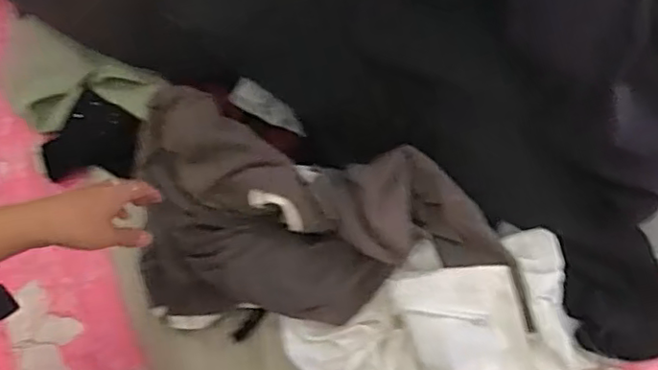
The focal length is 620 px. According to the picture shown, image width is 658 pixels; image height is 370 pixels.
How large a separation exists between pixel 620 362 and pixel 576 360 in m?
0.085

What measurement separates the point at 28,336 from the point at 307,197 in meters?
0.502

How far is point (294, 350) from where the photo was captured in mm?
882

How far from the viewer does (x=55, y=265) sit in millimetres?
991

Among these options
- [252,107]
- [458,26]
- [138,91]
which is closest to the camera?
[458,26]

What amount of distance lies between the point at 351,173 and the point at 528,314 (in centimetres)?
32.7

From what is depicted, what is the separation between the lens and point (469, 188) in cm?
88.6

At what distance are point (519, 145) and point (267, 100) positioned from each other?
35.6 centimetres

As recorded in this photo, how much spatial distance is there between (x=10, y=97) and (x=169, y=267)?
46.6 cm

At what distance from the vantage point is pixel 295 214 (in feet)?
2.719

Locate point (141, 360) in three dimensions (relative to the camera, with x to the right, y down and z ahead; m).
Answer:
(-0.286, 0.268, 0.940)

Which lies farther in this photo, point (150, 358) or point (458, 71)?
point (150, 358)

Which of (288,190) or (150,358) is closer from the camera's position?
(288,190)

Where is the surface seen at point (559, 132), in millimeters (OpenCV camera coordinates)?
(307, -70, 819)

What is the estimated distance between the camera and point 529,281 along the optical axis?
87.5 cm

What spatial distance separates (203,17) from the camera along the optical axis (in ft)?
2.732

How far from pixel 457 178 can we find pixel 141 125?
0.493m

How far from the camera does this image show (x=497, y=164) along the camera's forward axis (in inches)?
33.80

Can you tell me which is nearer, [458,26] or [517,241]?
[458,26]

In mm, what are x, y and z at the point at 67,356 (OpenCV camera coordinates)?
(-401, 263, 946)

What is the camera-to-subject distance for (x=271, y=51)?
2.748ft

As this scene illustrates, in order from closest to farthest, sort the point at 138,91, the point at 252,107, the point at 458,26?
1. the point at 458,26
2. the point at 252,107
3. the point at 138,91

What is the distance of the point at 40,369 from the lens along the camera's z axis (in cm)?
94.0
